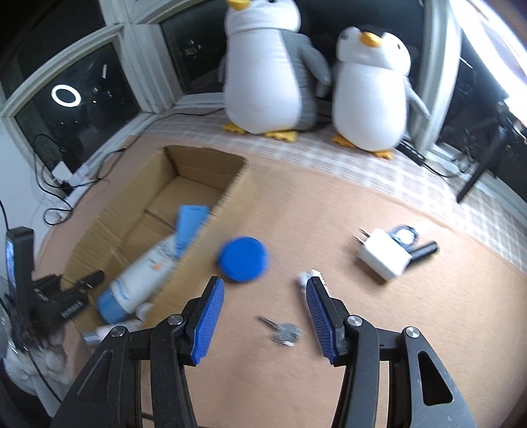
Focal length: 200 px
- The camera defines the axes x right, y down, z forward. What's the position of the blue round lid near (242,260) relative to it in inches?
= (-0.9, 1.3, 8.1)
